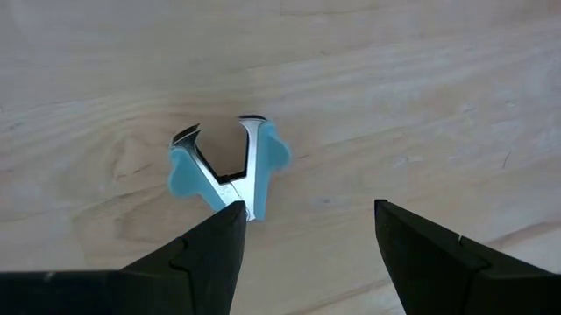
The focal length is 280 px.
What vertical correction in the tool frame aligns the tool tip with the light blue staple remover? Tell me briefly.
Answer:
9 mm up relative to the gripper axis.
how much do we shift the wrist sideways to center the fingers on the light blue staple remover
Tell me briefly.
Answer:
Estimate: 46 mm left.
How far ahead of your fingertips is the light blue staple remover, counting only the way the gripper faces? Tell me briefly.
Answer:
Looks like 8 mm.
